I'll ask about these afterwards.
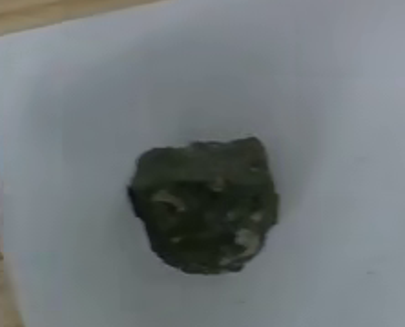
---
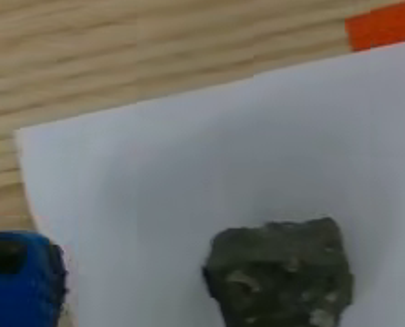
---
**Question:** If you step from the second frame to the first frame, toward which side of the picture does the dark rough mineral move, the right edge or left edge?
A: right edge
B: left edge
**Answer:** B

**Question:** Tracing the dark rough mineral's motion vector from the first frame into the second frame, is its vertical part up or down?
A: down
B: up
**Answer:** A

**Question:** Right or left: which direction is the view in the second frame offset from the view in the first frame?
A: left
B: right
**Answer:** A

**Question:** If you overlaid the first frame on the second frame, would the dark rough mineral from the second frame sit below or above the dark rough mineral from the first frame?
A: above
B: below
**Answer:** B

